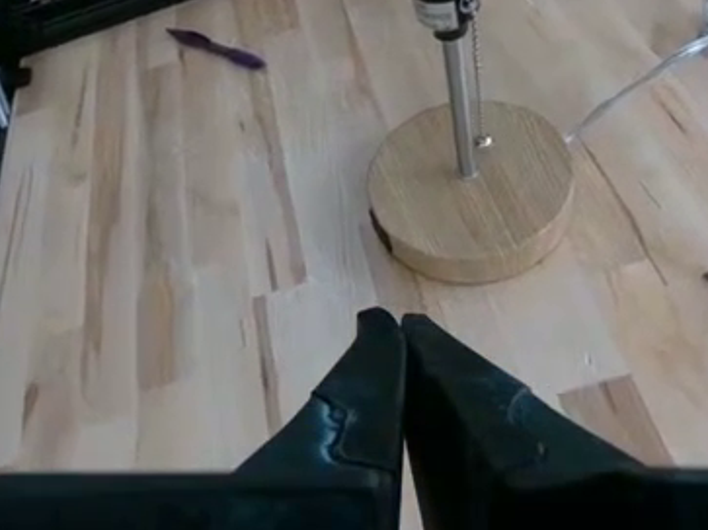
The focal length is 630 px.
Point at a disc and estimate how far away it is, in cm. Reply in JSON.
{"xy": [469, 230], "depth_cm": 40.9}
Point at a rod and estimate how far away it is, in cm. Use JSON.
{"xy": [459, 73], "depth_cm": 34.9}
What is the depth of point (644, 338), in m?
0.375
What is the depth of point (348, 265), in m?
0.452
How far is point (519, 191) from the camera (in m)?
0.417
